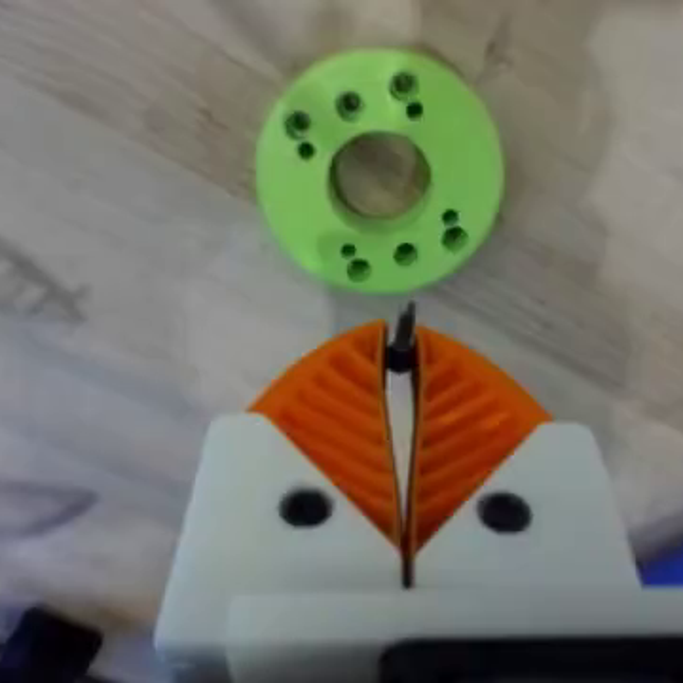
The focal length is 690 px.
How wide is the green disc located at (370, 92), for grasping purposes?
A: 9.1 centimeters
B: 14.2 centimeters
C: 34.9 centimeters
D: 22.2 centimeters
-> A
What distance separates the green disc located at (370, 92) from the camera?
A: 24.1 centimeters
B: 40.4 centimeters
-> A
